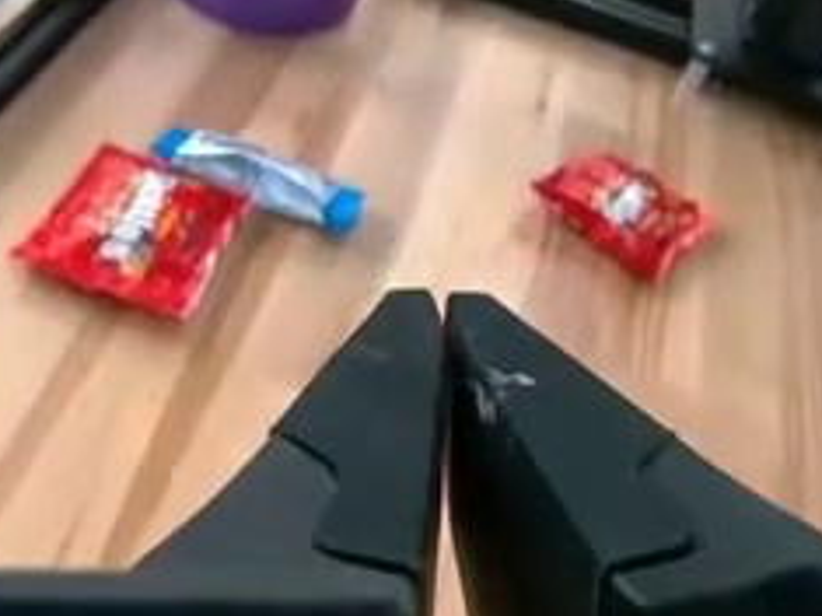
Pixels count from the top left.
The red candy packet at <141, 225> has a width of 7 centimeters.
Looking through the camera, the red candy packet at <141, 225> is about 45 centimeters away.
